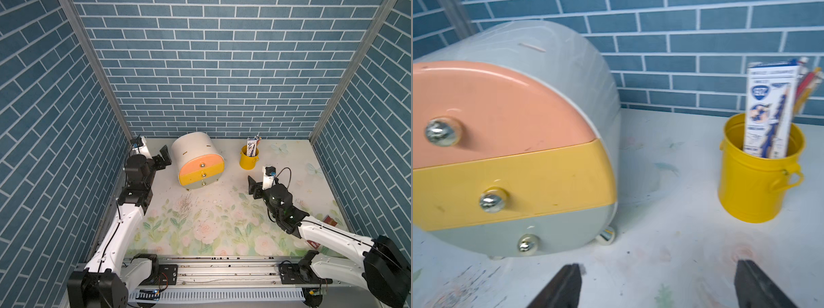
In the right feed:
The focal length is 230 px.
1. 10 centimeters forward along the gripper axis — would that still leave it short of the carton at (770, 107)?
yes
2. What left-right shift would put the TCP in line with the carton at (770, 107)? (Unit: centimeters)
13 to the right
